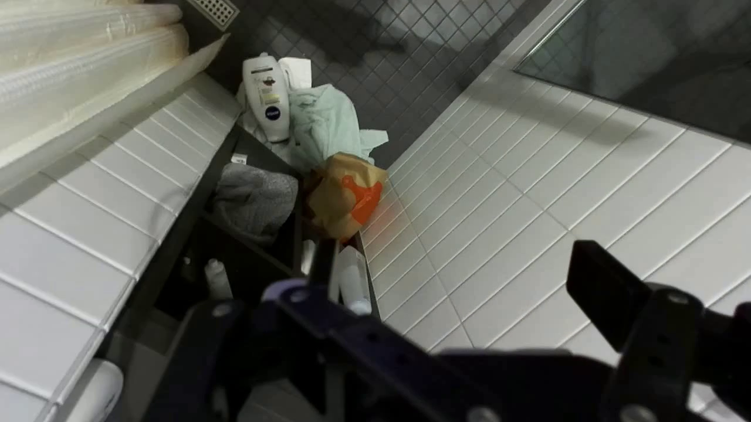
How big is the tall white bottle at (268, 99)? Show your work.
True size ≈ 22.5 cm
Edges: (258, 57), (279, 140)
Size in pixels = √((279 − 258)² + (140 − 57)²) = 86 px
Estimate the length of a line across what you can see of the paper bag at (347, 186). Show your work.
True size ≈ 19.9 cm
Edges: (325, 231), (361, 159)
Size in pixels = √((361 − 325)² + (231 − 159)²) = 80 px
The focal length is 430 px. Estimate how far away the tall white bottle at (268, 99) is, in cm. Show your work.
Depth = focal length × true size ÷ size in pixels = 430 × 22.5 ÷ 86 = 112.5 cm
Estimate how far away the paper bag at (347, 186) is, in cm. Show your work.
Depth = focal length × true size ÷ size in pixels = 430 × 19.9 ÷ 80 = 107.0 cm
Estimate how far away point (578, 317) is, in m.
0.57
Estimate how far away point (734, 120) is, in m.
0.59
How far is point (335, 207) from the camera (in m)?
1.05
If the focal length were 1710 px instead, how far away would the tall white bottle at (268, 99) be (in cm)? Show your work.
Depth = focal length × true size ÷ size in pixels = 1710 × 22.5 ÷ 86 = 447.4 cm
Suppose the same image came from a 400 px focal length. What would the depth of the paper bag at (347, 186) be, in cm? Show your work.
Depth = focal length × true size ÷ size in pixels = 400 × 19.9 ÷ 80 = 99.5 cm
